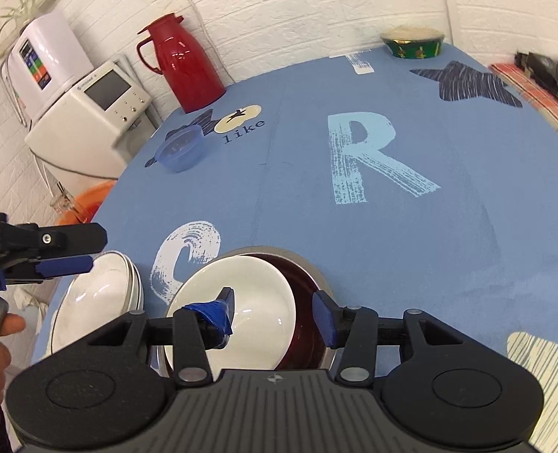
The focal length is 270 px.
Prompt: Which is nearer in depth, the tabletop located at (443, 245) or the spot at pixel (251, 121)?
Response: tabletop located at (443, 245)

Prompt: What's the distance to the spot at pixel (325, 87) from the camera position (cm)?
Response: 50.3

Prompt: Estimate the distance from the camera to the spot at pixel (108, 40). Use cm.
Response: 62.0

